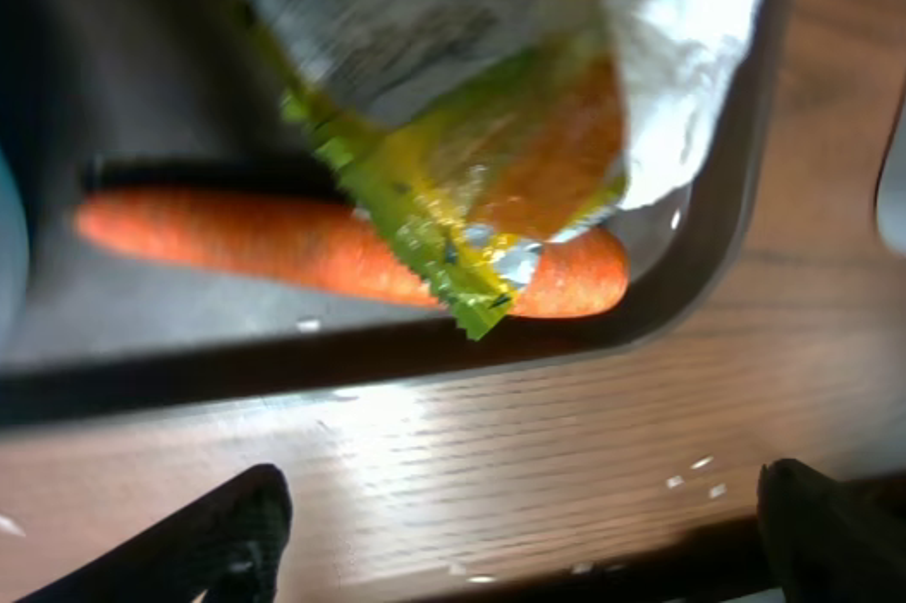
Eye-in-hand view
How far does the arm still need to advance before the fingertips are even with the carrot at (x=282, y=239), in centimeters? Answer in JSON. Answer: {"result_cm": 5.1}
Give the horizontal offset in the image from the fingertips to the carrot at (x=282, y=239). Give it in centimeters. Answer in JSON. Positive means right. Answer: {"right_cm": -5.6}
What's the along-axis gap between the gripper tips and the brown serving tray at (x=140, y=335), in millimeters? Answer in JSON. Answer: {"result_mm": 55}
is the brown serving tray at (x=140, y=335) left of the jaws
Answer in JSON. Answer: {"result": true}
